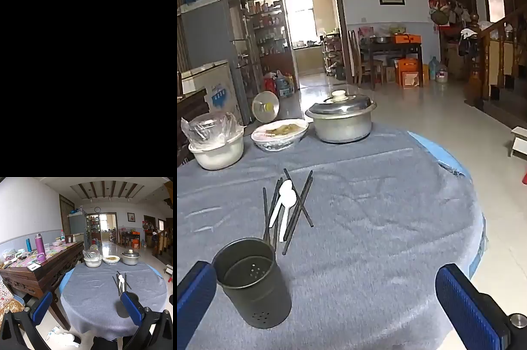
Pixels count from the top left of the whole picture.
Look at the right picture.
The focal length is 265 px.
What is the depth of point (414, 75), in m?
3.94
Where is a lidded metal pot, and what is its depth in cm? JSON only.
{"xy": [341, 120], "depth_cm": 73.9}
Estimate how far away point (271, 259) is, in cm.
29.9
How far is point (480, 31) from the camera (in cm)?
235.9
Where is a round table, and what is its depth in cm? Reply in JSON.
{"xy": [384, 227], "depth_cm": 45.8}
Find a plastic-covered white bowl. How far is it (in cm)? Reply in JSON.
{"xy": [217, 146], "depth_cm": 70.8}
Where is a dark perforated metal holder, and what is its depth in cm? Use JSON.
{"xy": [253, 285], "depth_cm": 26.5}
